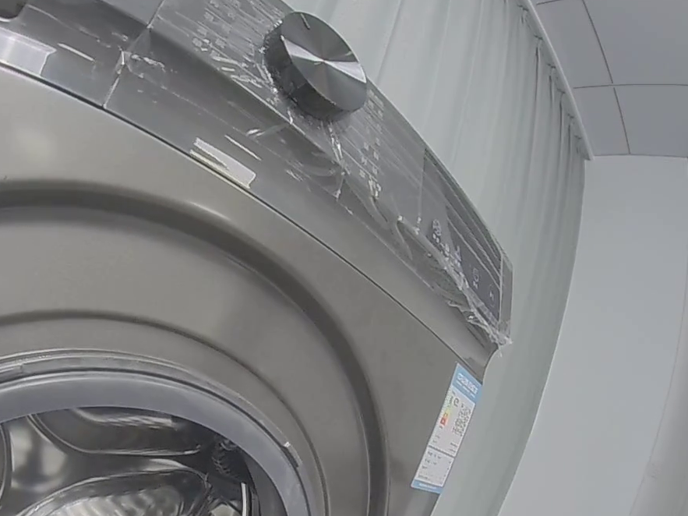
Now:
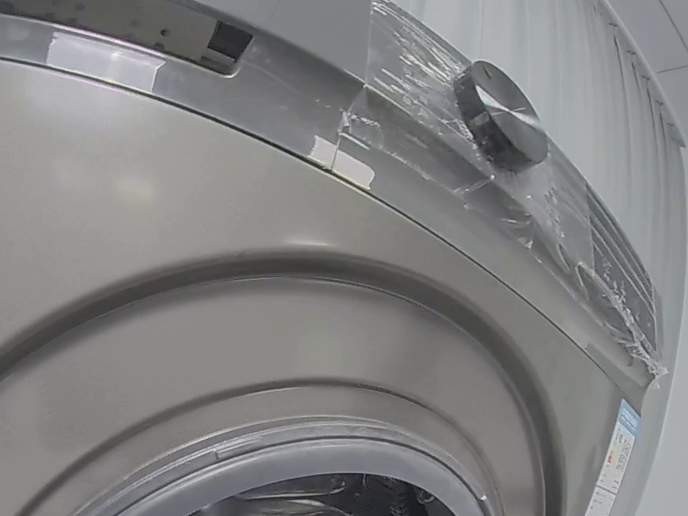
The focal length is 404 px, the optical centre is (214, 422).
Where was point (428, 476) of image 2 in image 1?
[217, 417]
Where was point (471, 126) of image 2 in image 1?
[276, 72]
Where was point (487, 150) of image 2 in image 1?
[290, 96]
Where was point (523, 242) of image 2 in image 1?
[329, 190]
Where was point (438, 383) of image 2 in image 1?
[229, 323]
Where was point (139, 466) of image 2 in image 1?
out of view
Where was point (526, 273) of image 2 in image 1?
[333, 222]
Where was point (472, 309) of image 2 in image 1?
[265, 250]
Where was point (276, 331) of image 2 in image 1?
[45, 261]
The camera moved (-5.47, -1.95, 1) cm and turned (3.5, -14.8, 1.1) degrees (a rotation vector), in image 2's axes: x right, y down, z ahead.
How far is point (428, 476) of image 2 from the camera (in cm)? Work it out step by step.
Match in image 1: (217, 417)
Lens distortion: too large to triangulate
Depth ≈ 19.5 cm
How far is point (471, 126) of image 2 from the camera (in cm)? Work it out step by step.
Match in image 1: (276, 72)
Lens distortion: too large to triangulate
Depth ≈ 14.5 cm
